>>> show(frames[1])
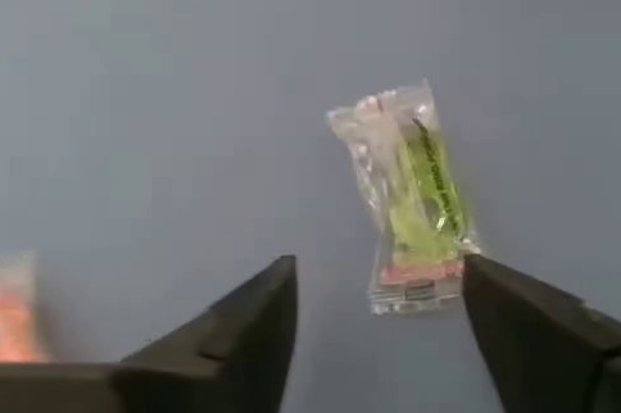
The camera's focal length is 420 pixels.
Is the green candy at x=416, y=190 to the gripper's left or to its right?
My answer: right.
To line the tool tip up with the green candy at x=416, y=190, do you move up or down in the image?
I'd say up.
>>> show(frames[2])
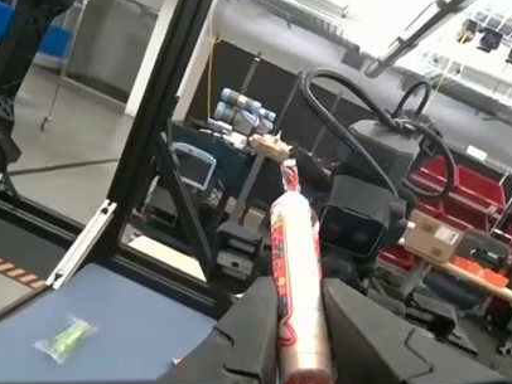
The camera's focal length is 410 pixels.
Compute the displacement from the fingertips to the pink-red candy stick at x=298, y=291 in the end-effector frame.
The fingertips need to go 0.001 m left, 0.006 m up and 0.009 m back.
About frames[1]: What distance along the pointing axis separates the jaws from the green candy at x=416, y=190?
Something like 0.038 m.
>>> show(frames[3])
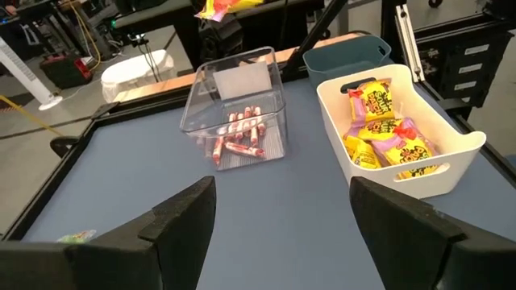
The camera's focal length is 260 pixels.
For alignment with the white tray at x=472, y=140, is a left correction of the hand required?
nope
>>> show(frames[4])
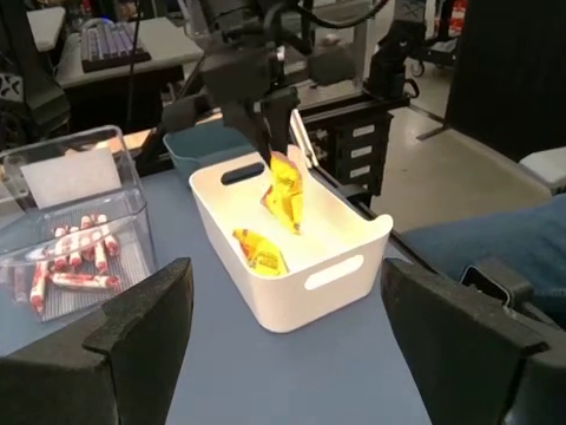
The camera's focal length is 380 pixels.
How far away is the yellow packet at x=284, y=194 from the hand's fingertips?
I estimate 0.258 m.
